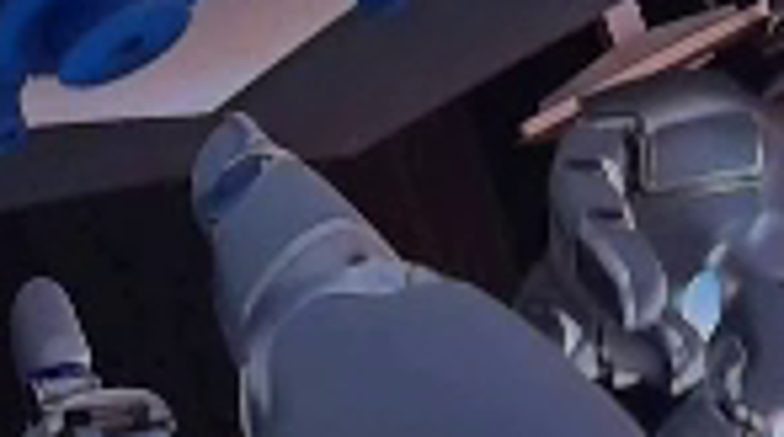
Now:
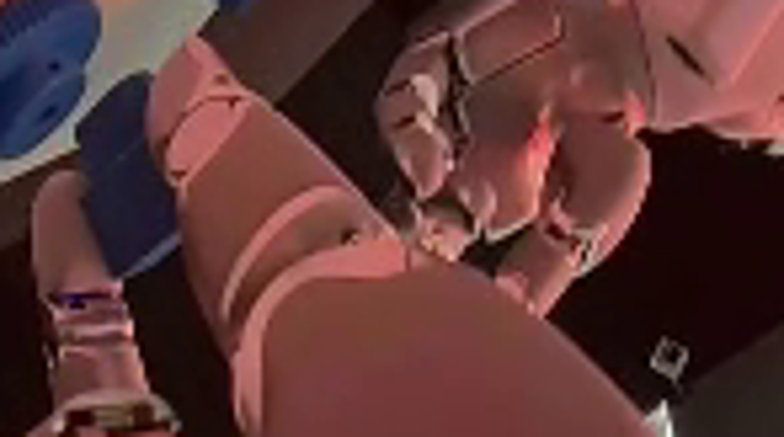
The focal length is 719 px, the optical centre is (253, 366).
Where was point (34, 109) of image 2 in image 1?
[115, 31]
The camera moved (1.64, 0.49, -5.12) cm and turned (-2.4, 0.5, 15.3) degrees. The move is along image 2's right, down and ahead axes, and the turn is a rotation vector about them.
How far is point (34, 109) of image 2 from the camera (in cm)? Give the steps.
Match in image 1: (115, 31)
Lens distortion: too large to triangulate
Depth ≈ 20.4 cm
